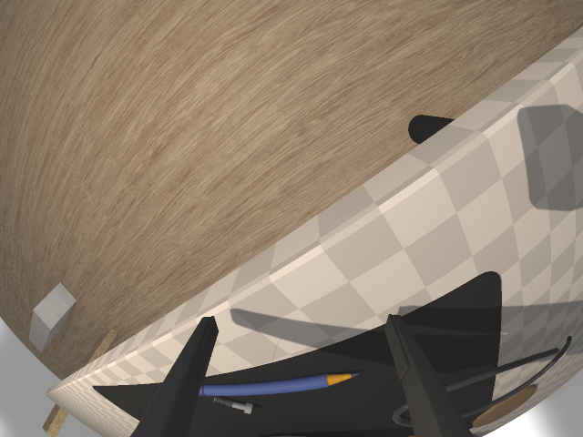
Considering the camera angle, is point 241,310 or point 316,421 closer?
point 241,310

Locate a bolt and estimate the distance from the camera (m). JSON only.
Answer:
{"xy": [236, 404], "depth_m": 0.134}

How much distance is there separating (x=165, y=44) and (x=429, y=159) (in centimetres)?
83.7

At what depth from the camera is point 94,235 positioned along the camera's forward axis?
89.0 cm

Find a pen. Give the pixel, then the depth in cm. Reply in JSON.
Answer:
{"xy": [274, 386], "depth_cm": 11.6}

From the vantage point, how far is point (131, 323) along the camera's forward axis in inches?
44.01

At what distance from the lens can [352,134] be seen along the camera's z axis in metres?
0.681

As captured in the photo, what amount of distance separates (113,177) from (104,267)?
1.571ft

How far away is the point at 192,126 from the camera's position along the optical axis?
27.27 inches

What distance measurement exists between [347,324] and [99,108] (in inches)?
39.43

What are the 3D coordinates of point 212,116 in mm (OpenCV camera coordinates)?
(-230, -299, 679)

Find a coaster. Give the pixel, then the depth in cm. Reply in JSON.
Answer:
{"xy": [503, 405], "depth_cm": 15.5}

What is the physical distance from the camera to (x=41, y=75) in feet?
1.923

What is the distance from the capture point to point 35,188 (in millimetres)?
814

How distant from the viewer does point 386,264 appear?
8.6 centimetres

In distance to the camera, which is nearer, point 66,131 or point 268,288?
point 268,288

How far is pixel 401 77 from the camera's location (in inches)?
23.60

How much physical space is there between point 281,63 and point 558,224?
70.2 centimetres

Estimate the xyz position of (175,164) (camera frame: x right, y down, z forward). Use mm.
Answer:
(-371, -173, 745)
